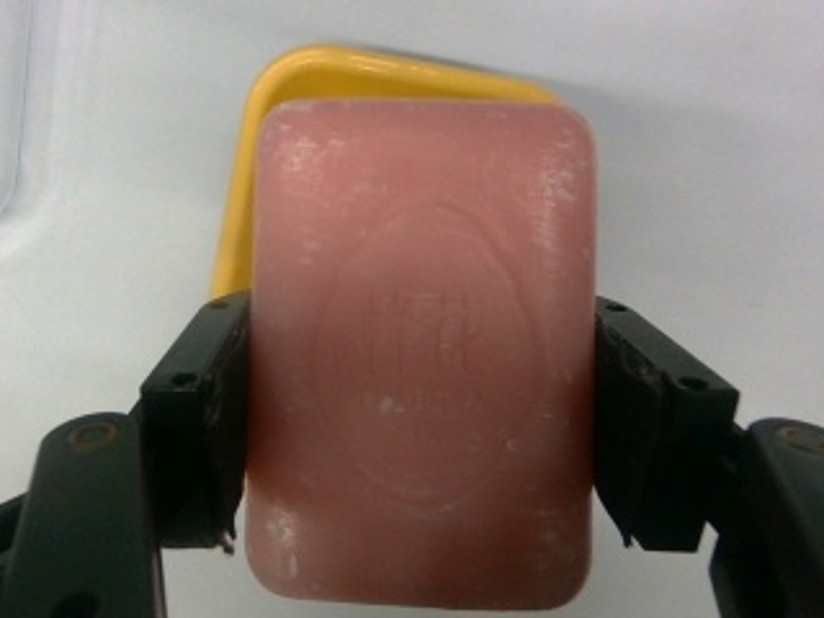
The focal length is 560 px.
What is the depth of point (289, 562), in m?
0.074
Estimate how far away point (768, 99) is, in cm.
17.5
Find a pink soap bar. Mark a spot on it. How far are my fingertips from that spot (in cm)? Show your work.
Where the fingertips would meet: at (398, 341), depth ≈ 11.2 cm
Pink soap bar: at (421, 338), depth ≈ 7.1 cm
Ahead = object depth - fingertip depth = 7.1 - 11.2 = -4.1 cm
Right of the fingertips ≈ 0.0 cm
Down from the fingertips ≈ -0.3 cm
Total distance = sqrt(ahead^2 + right^2 + down^2) = sqrt((-4.1)^2 + 0.0^2 + (-0.3)^2) = 4.1 cm
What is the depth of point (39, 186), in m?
0.197
